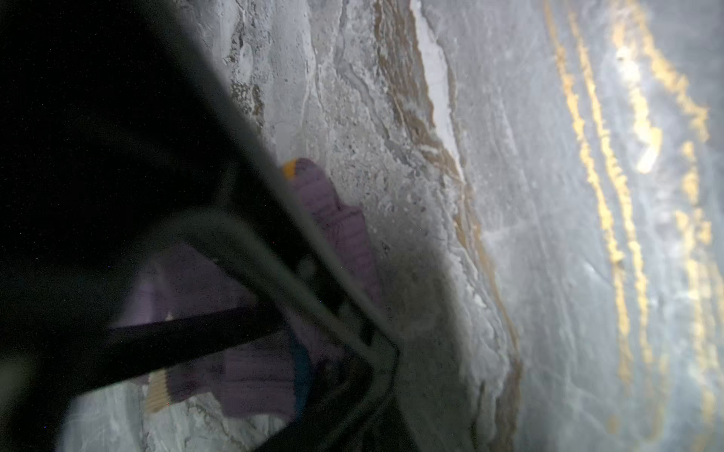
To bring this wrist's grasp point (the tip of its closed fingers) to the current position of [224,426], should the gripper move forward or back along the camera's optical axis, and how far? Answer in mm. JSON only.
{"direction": "forward", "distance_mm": 52}

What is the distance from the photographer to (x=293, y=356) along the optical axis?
10.7 cm

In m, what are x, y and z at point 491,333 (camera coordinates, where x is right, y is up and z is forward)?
(0.041, -0.034, 0.076)

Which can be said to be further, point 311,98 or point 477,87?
point 311,98

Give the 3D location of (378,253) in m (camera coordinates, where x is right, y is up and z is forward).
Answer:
(0.008, -0.014, 0.092)

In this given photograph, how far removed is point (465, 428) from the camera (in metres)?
0.081

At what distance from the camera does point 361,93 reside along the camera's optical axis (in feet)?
0.298

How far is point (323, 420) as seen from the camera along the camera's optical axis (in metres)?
0.060

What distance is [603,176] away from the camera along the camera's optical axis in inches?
2.42

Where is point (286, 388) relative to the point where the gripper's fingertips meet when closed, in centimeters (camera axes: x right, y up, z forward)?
(-2.9, -2.0, 1.4)

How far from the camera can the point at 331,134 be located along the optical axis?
9.8cm

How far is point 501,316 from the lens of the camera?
7.4 centimetres

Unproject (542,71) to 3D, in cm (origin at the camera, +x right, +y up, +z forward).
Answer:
(4.9, 3.4, 6.6)

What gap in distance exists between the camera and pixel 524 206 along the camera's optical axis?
0.229 feet

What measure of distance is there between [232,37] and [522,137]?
131 millimetres

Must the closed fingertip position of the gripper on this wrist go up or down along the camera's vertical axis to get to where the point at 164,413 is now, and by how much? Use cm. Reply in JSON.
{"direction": "down", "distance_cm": 8.4}

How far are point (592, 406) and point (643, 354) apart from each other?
0.018 m

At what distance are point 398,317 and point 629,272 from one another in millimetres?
62

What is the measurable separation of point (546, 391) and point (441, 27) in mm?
103

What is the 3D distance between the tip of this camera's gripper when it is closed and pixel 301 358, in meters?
0.025

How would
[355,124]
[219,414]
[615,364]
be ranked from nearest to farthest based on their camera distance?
[615,364], [355,124], [219,414]

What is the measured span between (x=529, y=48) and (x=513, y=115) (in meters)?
0.016

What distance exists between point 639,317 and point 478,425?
0.052m

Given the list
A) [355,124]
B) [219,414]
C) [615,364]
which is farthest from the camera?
[219,414]

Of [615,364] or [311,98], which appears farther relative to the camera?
[311,98]

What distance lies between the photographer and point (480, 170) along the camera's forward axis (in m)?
0.074
